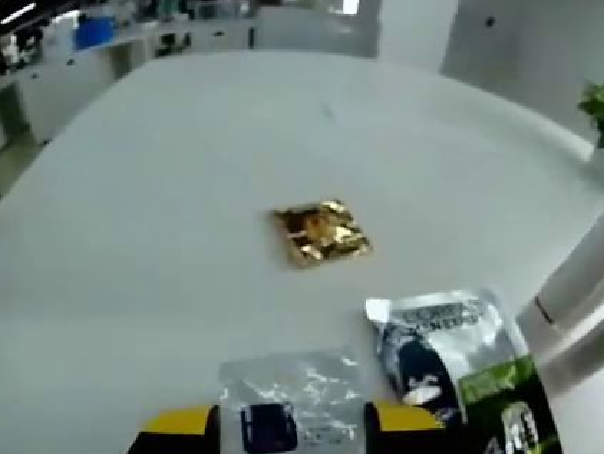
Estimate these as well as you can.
**Question:** Estimate the extra distance from the camera to pixel 46,128 compared with pixel 422,298. Tell me briefly.
**Answer:** 61.5 inches farther.

**Question:** What's the depth to pixel 185,237? Tell me briefly.
**Answer:** Somewhere near 8.5 inches.

**Question:** How far is pixel 32,278 located from pixel 312,278? Tell me briefly.
**Answer:** They're about 8.8 inches apart.

**Question:** What is the distance between the camera and pixel 312,278? Tell me briefly.
**Answer:** The depth is 7.8 inches.

**Question:** How far is pixel 69,132 to pixel 46,128? Tell me briefly.
**Answer:** It comes to 90.7 inches.

**Question:** Less than 11 inches from the camera: is that where pixel 32,278 is?
**Answer:** Yes

